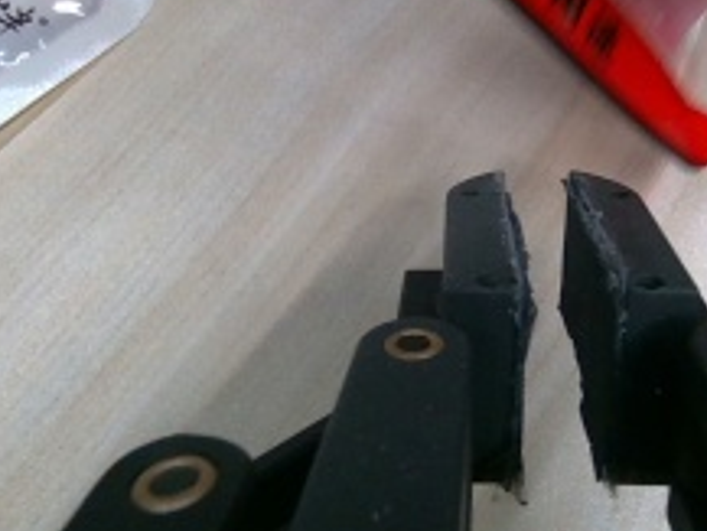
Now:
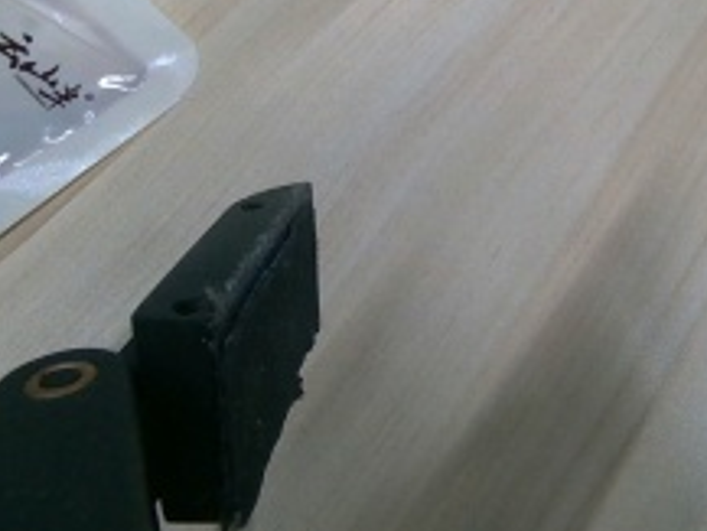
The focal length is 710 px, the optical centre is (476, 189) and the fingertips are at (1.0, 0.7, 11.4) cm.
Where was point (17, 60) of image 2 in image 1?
out of view
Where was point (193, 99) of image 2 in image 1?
[151, 25]
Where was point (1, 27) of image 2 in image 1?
out of view
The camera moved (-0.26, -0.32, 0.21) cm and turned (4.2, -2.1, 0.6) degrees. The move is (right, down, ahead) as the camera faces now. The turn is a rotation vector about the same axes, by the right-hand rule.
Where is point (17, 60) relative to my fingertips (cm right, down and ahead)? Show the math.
Same point in image 1: out of view, so can't triangulate
Depth by eye ≈ 12.9 cm
Right of the camera = (x − centre x) × depth ÷ focal length = (17 − 476) × 12.9 ÷ 710 = -8.3 cm
Down from the camera = (y − centre y) × depth ÷ focal length = (60 − 189) × 12.9 ÷ 710 = -2.3 cm
Offset = (right, down, depth) − fingertips = (-8.3, -2.3, 12.9) − (1.0, 0.7, 11.4) = (-9.3, -3.0, 1.5) cm
Between the fingers? no
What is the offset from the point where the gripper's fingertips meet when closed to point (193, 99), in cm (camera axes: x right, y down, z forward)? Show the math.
Same point in image 1: (151, 25)
Lens distortion: small
With the camera's turn undone = (151, 25) rotated by (-4.2, 2.1, -0.6) degrees = (185, 84)
Parallax in y = 84 − 99 = -15 px
Pixels from centre = 84 − 189 = -105 px
Depth = (focal length × move down − pixels from centre × move ahead) ÷ parallax = (710 × (-0.32) − (-105) × 0.21) ÷ (-15) = (-227.2 − (-22.05)) ÷ (-15) = -205.15 ÷ (-15) = 13.7 cm
Right of the camera = (x − centre x) × depth ÷ focal length = (193 − 476) × 13.7 ÷ 710 = -5.5 cm
Down from the camera = (y − centre y) × depth ÷ focal length = (99 − 189) × 13.7 ÷ 710 = -1.7 cm
Offset = (right, down, depth) − fingertips = (-5.5, -1.7, 13.7) − (1.0, 0.7, 11.4) = (-6.5, -2.4, 2.3) cm
Between the fingers? no
